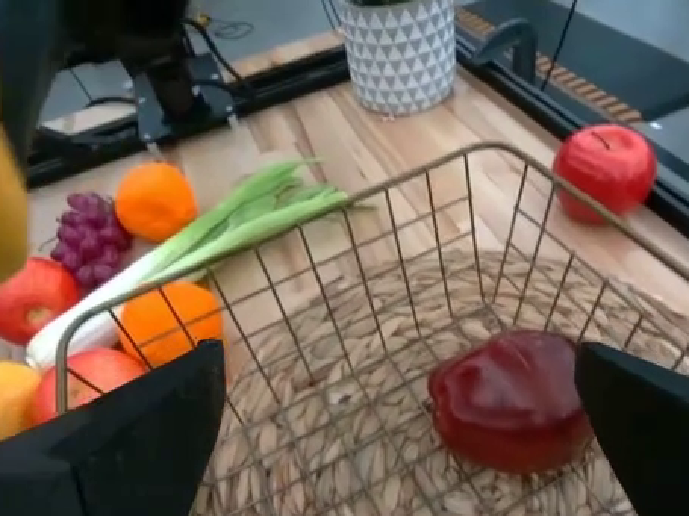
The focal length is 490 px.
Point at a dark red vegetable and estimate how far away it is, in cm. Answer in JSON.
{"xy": [511, 400], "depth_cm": 25.7}
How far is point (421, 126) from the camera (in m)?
0.57
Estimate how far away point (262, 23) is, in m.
3.02
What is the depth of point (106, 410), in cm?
7.0
